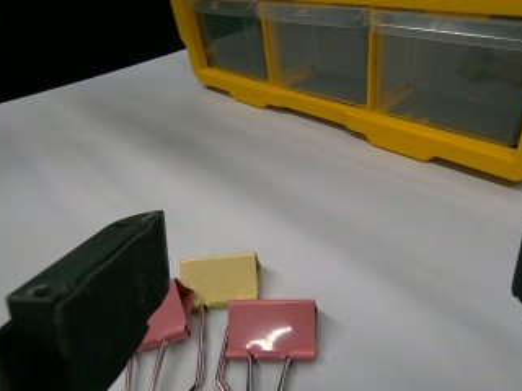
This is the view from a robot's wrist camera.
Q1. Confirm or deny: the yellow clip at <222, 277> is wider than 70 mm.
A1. No

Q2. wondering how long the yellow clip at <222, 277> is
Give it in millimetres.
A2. 39

